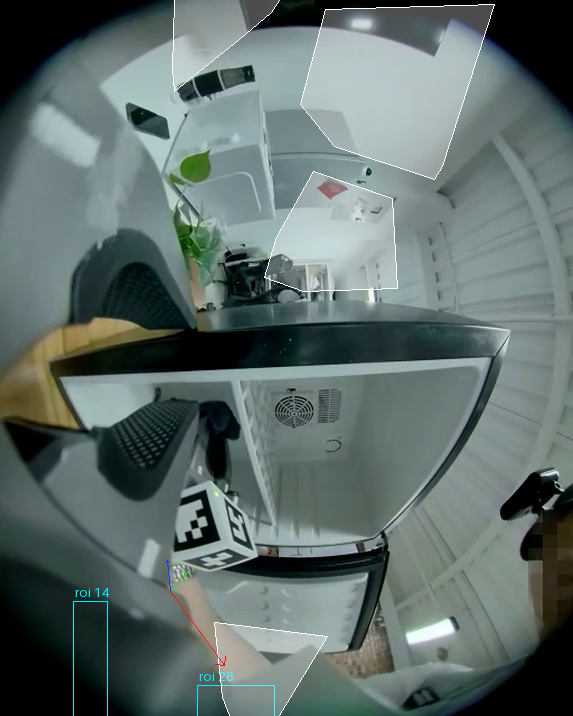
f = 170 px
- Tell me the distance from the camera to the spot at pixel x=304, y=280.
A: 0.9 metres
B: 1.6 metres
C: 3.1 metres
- C
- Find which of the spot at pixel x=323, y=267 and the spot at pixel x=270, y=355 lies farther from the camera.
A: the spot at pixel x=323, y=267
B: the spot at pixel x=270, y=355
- A
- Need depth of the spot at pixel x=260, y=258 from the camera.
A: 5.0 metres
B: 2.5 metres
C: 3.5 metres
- B
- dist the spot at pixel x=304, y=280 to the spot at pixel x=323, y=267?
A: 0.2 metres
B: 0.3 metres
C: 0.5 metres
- C
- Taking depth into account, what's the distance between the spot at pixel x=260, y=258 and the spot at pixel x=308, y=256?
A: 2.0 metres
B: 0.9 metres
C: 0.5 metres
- B
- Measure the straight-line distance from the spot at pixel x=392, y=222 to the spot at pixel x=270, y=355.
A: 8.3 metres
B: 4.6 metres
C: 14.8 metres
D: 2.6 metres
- D
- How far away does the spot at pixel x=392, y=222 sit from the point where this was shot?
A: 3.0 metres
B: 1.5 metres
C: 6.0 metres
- B
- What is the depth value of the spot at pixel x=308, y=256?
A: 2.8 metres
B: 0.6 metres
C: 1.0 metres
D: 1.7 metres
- A
